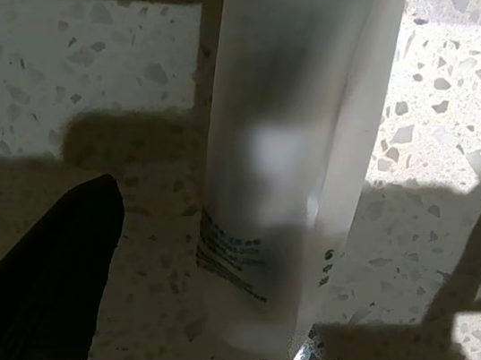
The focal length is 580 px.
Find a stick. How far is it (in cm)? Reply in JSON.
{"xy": [296, 123], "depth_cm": 9.1}
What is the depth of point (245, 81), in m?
0.091
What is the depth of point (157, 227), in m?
0.141
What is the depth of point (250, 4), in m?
0.086
